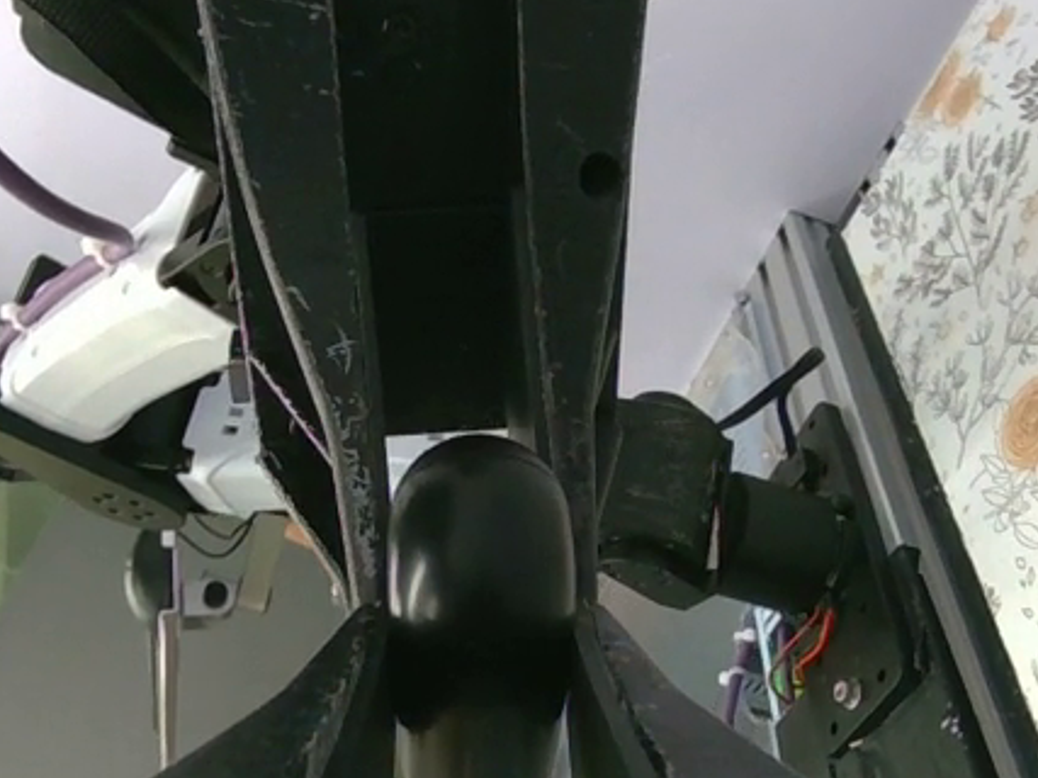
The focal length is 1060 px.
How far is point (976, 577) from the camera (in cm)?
42.9
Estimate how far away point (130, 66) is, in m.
0.259
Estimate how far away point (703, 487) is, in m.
0.486
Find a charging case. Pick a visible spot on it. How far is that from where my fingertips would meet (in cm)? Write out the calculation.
Where the fingertips would meet: pixel (483, 618), depth ≈ 14.9 cm
Charging case: pixel (484, 623), depth ≈ 12.3 cm
Forward = object depth − fingertip depth = 12.3 − 14.9 = -2.6 cm
Right of the fingertips ≈ 0.0 cm
Down from the fingertips ≈ -0.2 cm
Straight-line distance = √(forward² + right² + down²) = √((-2.6)² + 0.0² + (-0.2)²) = 2.6 cm
